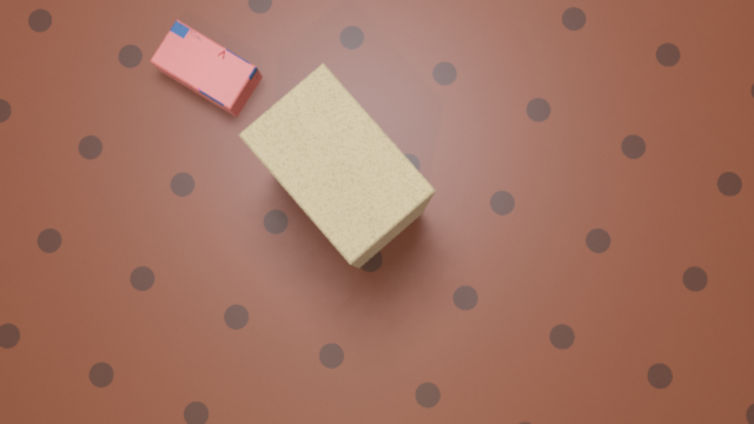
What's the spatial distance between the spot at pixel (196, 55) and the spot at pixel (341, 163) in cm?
14 cm.

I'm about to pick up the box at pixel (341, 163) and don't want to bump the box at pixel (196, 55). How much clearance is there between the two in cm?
4 cm.

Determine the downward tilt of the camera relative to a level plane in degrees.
85 degrees.

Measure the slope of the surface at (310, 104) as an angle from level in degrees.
0 degrees.

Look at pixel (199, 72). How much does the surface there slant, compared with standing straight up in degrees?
90 degrees.

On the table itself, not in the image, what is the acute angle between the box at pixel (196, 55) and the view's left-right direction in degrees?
31 degrees.

